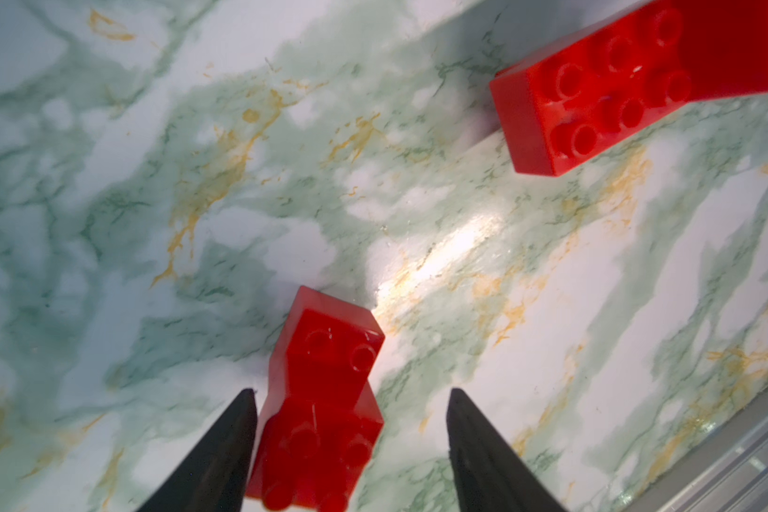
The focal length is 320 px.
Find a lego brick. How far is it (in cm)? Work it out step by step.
Pixel: (316, 445)
Opposite edges: (261, 436), (370, 456)
Size in the image = sqrt((370 - 261)^2 + (456 - 436)^2) = 111 px
Actual size: about 3.0 cm
Distance = focal length * actual size / size in the image = 320 * 3.0 / 111 = 8.6 cm
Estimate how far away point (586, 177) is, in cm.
14.2
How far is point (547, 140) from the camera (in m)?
0.095
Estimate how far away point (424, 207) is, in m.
0.127
